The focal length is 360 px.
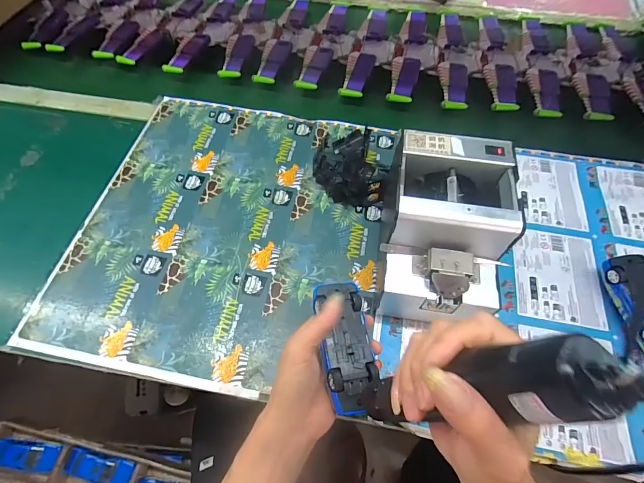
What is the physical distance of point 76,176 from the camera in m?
0.549

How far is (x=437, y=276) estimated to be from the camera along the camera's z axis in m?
0.384

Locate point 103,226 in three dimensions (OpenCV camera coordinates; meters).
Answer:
(-0.312, -0.021, 0.510)

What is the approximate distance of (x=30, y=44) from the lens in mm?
693

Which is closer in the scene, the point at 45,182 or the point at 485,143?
the point at 485,143

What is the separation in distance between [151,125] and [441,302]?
54.6cm

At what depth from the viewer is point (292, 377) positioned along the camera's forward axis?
32.4 cm

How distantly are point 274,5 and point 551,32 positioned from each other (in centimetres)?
58.8

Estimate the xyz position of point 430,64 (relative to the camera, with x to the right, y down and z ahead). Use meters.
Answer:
(0.205, -0.333, 0.673)

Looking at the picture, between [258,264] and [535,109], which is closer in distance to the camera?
[258,264]

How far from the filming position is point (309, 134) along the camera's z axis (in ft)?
1.988

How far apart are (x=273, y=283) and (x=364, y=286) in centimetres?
12.0

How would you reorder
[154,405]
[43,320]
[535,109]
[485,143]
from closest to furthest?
[485,143] < [43,320] < [535,109] < [154,405]

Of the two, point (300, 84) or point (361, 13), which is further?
point (361, 13)

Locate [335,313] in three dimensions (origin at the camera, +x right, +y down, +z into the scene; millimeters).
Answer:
(13, 69, 343)

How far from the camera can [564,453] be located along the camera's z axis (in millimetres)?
377

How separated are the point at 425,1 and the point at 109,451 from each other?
1.185 metres

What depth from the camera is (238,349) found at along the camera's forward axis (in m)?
0.428

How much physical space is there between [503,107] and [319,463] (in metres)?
0.954

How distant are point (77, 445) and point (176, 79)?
73.9 cm

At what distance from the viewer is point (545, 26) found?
0.751m

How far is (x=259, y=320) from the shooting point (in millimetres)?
446

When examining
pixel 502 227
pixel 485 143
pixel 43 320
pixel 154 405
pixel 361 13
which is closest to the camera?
pixel 502 227
